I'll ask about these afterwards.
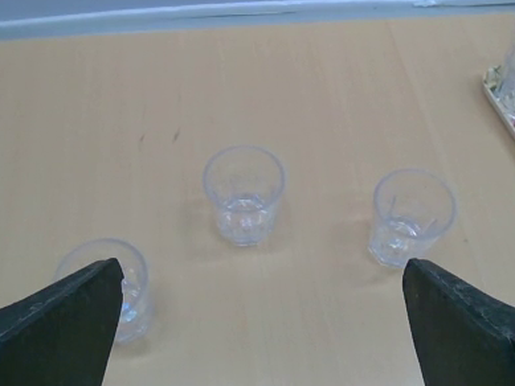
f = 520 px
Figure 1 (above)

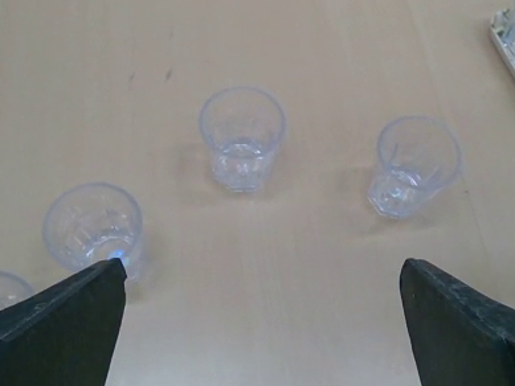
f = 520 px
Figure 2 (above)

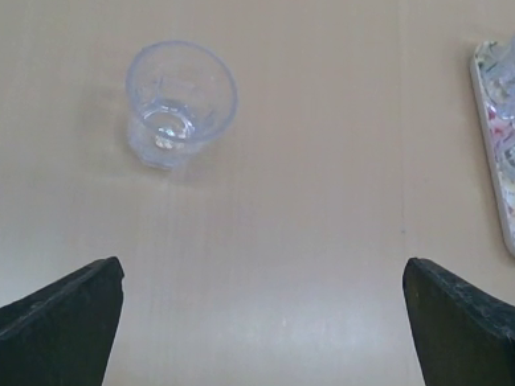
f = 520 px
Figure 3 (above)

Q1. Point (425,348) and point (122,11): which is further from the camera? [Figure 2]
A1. point (122,11)

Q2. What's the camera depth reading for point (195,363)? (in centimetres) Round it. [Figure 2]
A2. approximately 37 cm

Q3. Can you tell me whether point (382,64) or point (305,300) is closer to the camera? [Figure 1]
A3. point (305,300)

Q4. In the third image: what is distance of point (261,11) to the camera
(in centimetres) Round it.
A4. approximately 42 cm

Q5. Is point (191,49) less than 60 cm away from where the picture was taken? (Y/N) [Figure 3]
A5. Y

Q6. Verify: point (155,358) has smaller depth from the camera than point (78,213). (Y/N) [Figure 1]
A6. Y

